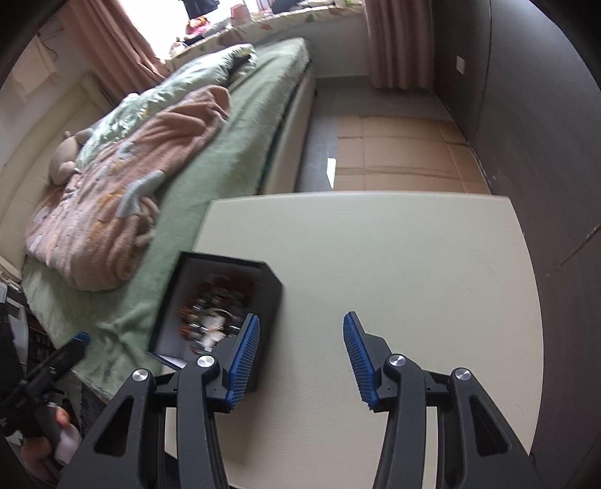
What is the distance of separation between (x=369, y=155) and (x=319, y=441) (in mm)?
1025

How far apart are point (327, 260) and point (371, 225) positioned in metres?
0.065

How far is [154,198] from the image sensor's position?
378mm

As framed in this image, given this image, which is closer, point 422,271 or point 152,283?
point 422,271

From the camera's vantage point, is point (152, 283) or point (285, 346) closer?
point (285, 346)

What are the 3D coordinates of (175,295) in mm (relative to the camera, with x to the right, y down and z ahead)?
(-131, 39, 217)

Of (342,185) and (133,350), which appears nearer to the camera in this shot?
(133,350)

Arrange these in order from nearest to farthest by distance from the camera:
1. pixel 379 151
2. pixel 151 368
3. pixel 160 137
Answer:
pixel 151 368
pixel 160 137
pixel 379 151

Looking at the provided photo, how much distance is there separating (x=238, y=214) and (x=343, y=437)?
0.971 ft

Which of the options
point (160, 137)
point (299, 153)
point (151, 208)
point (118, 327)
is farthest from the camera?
point (299, 153)

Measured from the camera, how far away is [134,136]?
406 millimetres

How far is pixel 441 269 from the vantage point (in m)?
0.210

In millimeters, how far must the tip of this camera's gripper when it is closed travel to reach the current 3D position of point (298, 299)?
107

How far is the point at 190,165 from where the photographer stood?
0.424 m

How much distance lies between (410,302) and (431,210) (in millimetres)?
120

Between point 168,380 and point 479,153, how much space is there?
121.9cm

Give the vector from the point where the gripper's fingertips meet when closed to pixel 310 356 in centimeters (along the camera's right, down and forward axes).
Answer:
(0.9, 5.7, 7.7)

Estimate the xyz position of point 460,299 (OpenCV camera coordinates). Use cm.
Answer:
(16.2, 4.2, 19.0)

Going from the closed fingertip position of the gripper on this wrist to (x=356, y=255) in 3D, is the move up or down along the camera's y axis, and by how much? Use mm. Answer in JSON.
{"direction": "up", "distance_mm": 39}

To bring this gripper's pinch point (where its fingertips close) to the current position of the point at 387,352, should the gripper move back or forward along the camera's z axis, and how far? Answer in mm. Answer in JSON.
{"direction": "back", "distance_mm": 45}

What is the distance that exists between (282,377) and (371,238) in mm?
173

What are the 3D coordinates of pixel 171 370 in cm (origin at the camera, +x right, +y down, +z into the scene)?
(-15.7, 13.7, 22.5)

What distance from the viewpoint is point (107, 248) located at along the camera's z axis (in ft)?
0.954

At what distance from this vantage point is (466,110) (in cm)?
75.4

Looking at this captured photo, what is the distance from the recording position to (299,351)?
0.211 metres

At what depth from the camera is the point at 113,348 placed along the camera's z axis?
0.852 feet

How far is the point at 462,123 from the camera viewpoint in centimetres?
83.9
